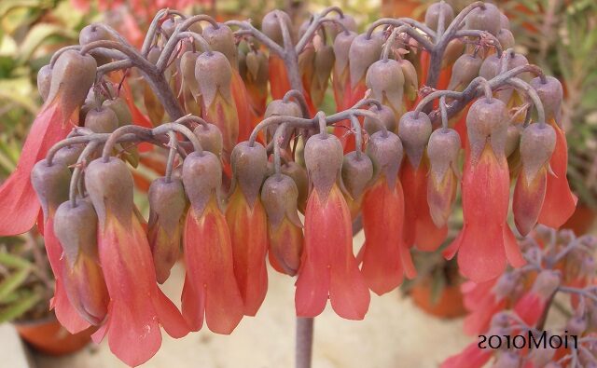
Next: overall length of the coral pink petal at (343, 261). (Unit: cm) 2.5 centimeters
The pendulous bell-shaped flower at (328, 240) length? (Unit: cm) 3.5 centimeters
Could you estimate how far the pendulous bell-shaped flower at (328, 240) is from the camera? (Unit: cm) 18.8 centimeters
